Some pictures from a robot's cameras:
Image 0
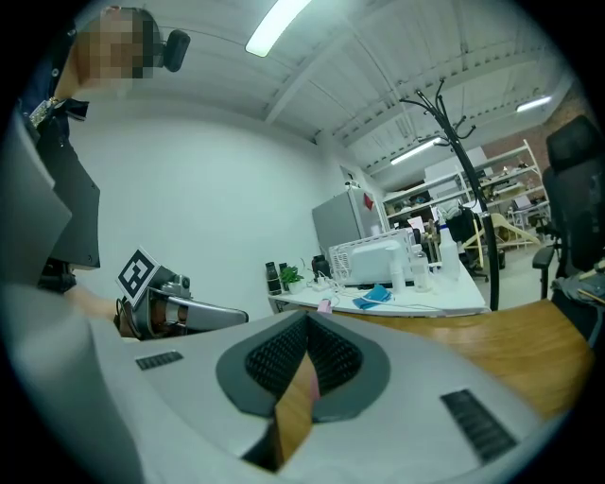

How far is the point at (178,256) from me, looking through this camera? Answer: 2.3 ft.
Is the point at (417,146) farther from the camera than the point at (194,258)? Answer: Yes.
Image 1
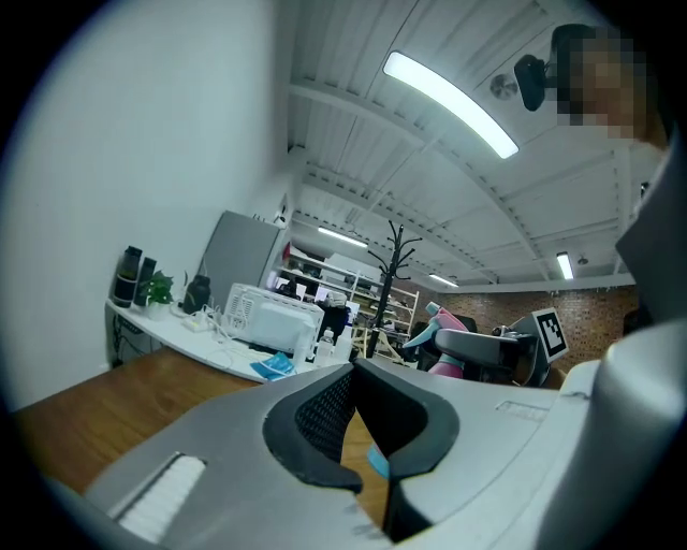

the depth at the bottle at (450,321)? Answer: 0.6 ft.
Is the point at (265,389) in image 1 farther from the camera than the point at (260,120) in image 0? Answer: No.
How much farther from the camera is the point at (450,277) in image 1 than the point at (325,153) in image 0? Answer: 6.5 ft.
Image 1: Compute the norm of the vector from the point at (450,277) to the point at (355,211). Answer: 10.0 ft.
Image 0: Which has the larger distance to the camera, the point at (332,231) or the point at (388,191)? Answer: The point at (388,191).
